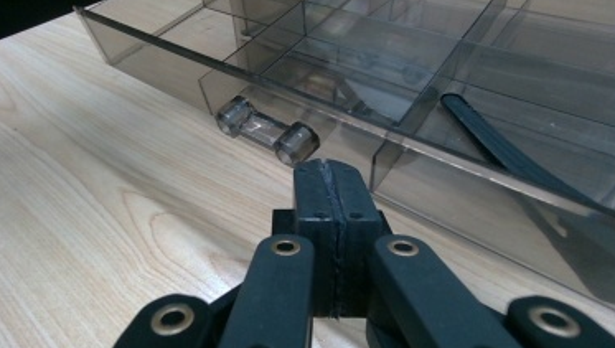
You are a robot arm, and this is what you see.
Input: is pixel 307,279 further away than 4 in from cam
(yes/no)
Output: No.
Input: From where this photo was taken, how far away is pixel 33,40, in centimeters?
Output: 33.5 cm.
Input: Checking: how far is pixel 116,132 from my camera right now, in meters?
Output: 0.234 m.
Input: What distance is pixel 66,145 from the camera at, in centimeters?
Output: 22.6 cm.
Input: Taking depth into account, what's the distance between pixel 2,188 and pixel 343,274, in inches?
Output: 8.8 in.
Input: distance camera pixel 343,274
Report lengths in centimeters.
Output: 7.9 cm.
